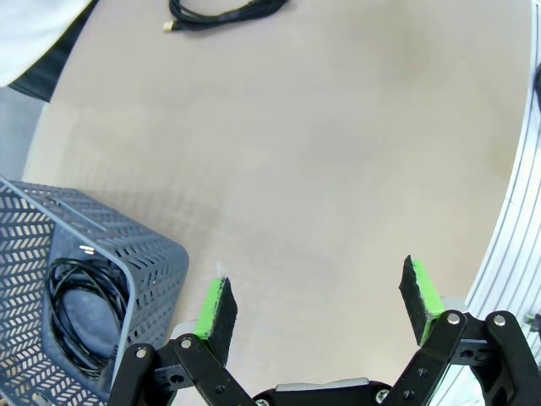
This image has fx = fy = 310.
Tell me how far into the scene the spot at 83,300 sits, measured from the camera. (in centimetres) Format: JSON
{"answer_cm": 33.7}
Tell me how far into the scene the spot at 101,32 sits, measured from the camera. (in centimetres) Format: JSON
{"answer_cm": 33.2}
Tell me how far into the scene the spot at 33,285 sits, measured from the camera. (in centimetres) Format: JSON
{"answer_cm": 32.2}
